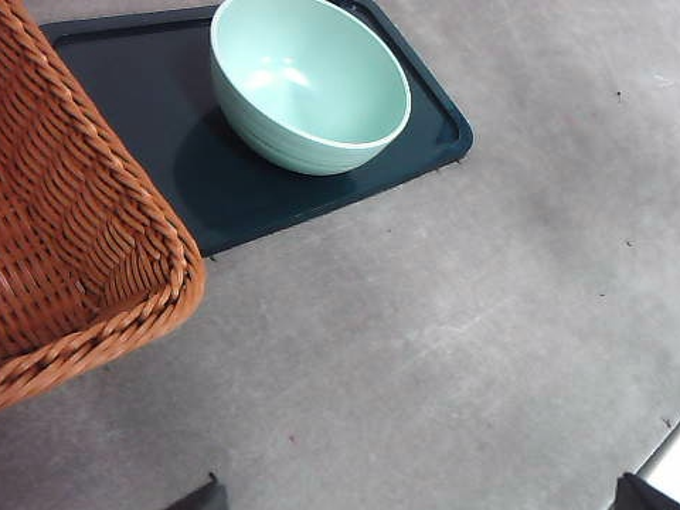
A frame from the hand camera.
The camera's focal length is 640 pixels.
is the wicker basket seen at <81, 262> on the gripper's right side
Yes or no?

No.

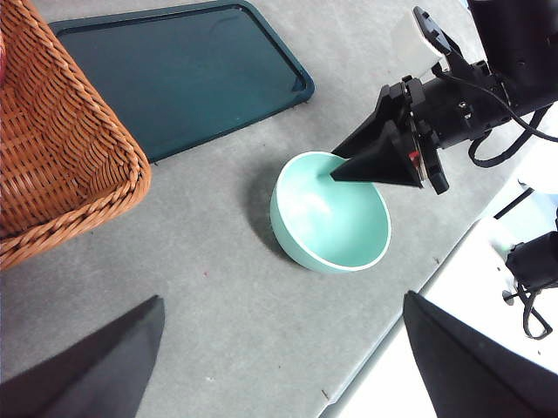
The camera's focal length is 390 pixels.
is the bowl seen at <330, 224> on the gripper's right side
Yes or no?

Yes.

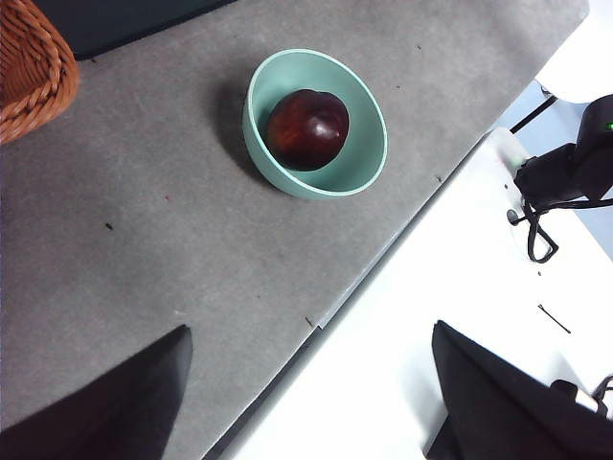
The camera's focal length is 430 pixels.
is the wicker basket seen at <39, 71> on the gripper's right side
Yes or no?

No.

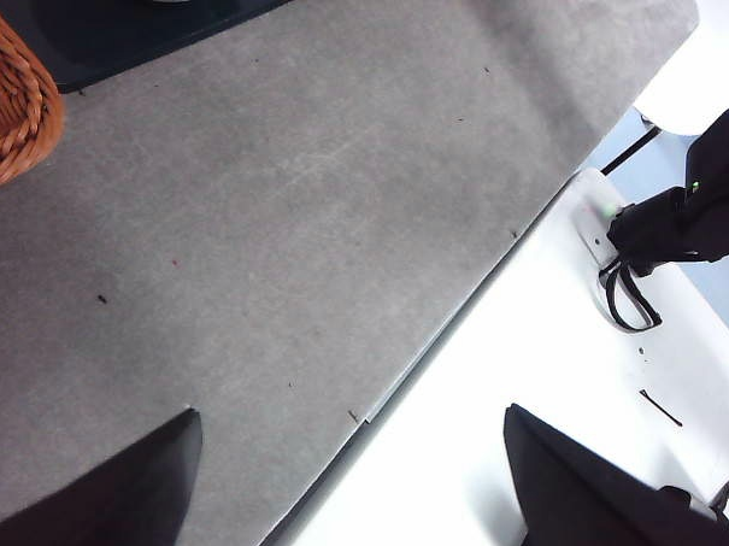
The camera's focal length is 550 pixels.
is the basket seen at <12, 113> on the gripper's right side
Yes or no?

No.

